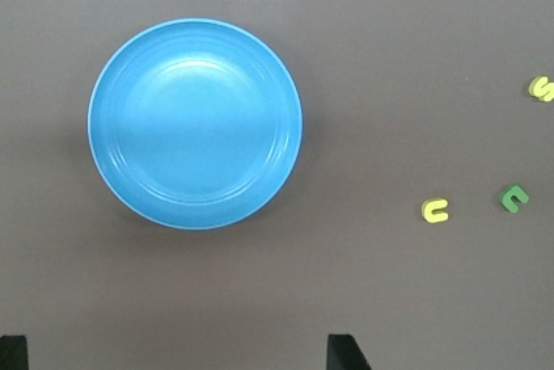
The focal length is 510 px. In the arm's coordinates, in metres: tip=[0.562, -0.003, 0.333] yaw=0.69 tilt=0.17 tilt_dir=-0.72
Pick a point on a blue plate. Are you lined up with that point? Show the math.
Blue plate: at (195, 122)
Spot straight below the gripper: (189, 131)
Gap right in the image ≈ 0.006 m
Gap up in the image ≈ 0.008 m
Image right, in the arm's axes = (cos(yaw), sin(yaw)) = (cos(0.69), sin(0.69)) = (0.771, 0.637)
Image up, in the arm's axes = (-sin(yaw), cos(yaw)) = (-0.637, 0.771)
Move = gap right · image right + gap up · image up = 0.006 · (0.771, 0.637) + 0.008 · (-0.637, 0.771) = (0.000, 0.010) m
Target = tip + move = (0.562, -0.003) + (0.000, 0.010) = (0.562, 0.007) m
Length of the move = √(0.000² + 0.010²) = 0.010 m
Lined up (within 0.02 m)? 0.010 < 0.02, so yes
